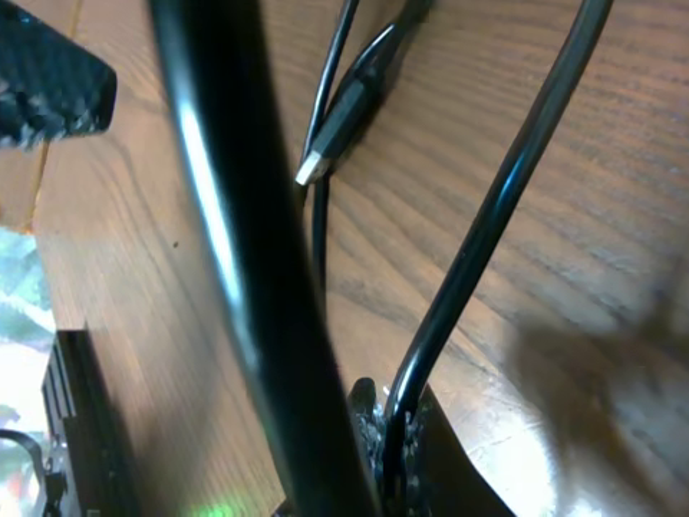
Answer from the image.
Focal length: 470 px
Input: the depth at the plug near (336, 132)? Measure in mm. Just the number.
Output: 162
Input: Length of the straight line joining the plug near (336, 132) and point (405, 316)? Measure in mm. Just the number.
Output: 69
Input: Is point (615, 243) located more distant from the camera compared to point (339, 35)? True or false?
Output: false
Input: Quick sanity check: point (596, 269) more than 200 mm out from the camera? True or false?
Output: false
Input: How far does the camera sit from point (431, 53)? Measure in mm. Just the number.
Output: 141
